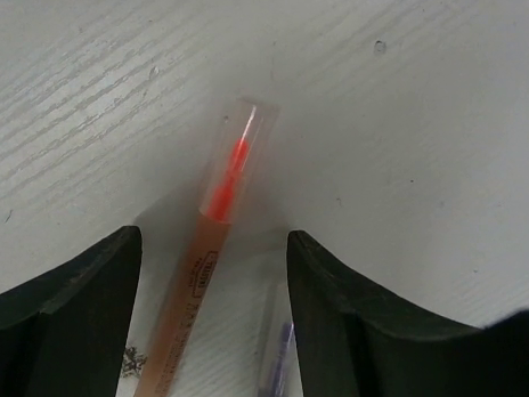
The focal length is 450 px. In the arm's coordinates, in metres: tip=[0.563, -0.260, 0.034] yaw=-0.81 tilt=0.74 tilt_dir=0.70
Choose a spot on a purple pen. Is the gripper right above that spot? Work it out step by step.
Purple pen: pixel (279, 355)
Where the gripper would land: (211, 236)
Offset right in the picture ≈ 0.024 m
Offset up in the picture ≈ -0.044 m
Picture right, in the arm's axes = (cos(yaw), sin(yaw)) = (cos(-0.81), sin(-0.81)) = (0.689, -0.724)
Picture up, in the arm's axes = (-sin(yaw), cos(yaw)) = (0.724, 0.689)
Move = offset right × picture right + offset up × picture up = 0.024 × (0.689, -0.724) + (-0.044) × (0.724, 0.689) = (-0.015, -0.048) m
New position = tip + move = (0.563, -0.260) + (-0.015, -0.048) = (0.548, -0.308) m
Length of the move = √((-0.015)² + (-0.048)²) = 0.050 m
Lined up (within 0.02 m)? 0.050 ≥ 0.02, so no
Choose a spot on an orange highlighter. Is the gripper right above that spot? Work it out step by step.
Orange highlighter: pixel (249, 122)
Where the gripper would land: (211, 236)
Offset right in the picture ≈ 0.013 m
Offset up in the picture ≈ 0.038 m
Picture right, in the arm's axes = (cos(yaw), sin(yaw)) = (cos(-0.81), sin(-0.81)) = (0.689, -0.724)
Picture up, in the arm's axes = (-sin(yaw), cos(yaw)) = (0.724, 0.689)
Move = offset right × picture right + offset up × picture up = 0.013 × (0.689, -0.724) + 0.038 × (0.724, 0.689) = (0.036, 0.017) m
New position = tip + move = (0.563, -0.260) + (0.036, 0.017) = (0.599, -0.243) m
Length of the move = √(0.036² + 0.017²) = 0.040 m
Lined up (within 0.02 m)? 0.040 ≥ 0.02, so no
